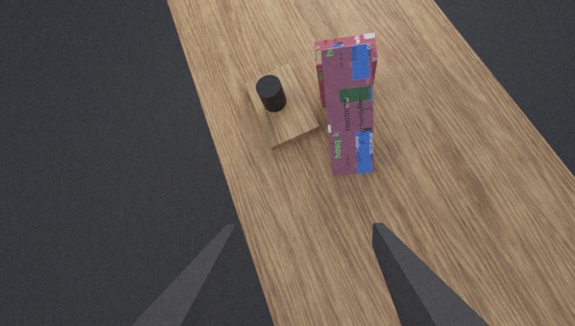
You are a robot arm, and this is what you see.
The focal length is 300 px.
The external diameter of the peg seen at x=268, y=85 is 0.046 metres.
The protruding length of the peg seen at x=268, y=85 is 0.055 metres.
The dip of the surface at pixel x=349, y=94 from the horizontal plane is 46°.
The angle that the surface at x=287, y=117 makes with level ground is 0°.
